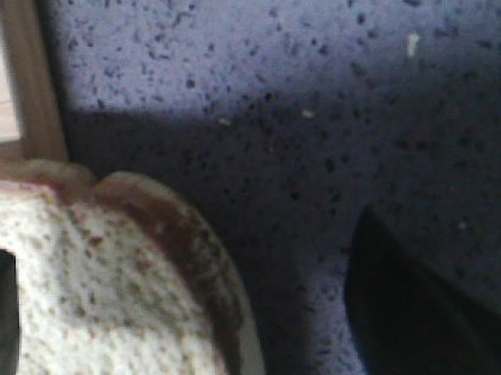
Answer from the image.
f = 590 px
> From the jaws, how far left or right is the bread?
Left by 0.9 cm
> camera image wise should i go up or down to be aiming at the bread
Down
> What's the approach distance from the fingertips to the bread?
Roughly 0.9 cm
